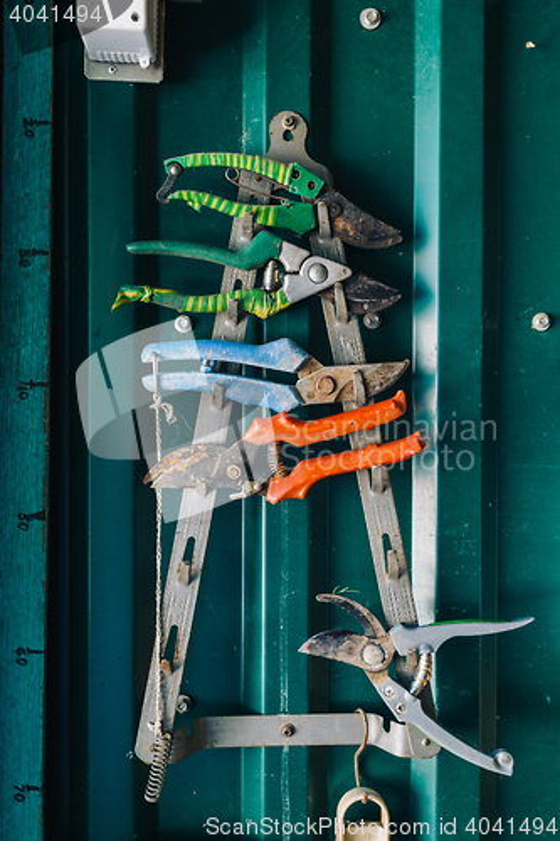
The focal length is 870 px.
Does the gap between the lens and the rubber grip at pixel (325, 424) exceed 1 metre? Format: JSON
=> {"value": false}
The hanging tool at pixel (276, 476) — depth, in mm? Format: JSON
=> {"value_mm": 656}
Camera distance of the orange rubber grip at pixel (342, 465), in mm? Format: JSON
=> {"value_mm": 652}
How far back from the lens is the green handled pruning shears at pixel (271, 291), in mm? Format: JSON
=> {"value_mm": 662}
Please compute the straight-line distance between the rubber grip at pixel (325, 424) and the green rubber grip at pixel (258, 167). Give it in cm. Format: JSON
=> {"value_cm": 19.9}
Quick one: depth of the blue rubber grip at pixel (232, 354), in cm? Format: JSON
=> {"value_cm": 65.3}
